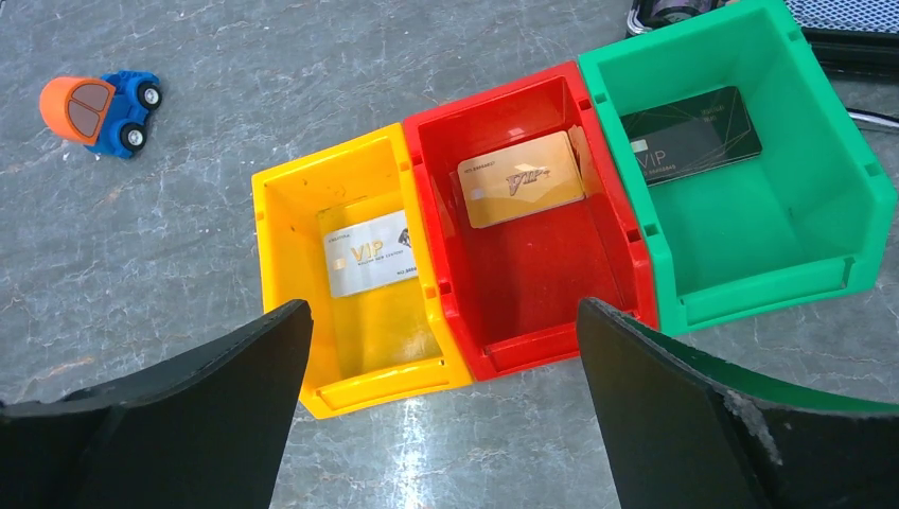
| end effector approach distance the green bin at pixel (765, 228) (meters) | 0.127 |
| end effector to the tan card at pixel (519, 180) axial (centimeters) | 18.2 |
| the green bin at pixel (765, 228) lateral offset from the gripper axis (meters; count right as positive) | 0.216 |
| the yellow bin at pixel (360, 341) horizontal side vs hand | left |
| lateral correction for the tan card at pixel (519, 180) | right |
